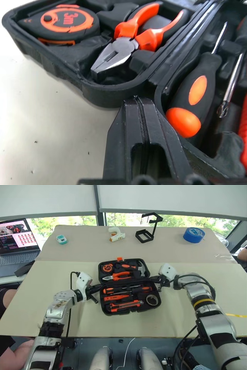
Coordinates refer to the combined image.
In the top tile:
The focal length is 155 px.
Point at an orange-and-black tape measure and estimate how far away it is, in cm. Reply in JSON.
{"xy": [63, 24], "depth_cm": 12.5}
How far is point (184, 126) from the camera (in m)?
0.09
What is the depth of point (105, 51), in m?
0.12
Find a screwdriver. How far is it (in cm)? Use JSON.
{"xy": [191, 102], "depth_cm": 9.4}
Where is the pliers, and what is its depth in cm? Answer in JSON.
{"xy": [127, 42], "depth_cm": 12.4}
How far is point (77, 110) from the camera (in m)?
0.11
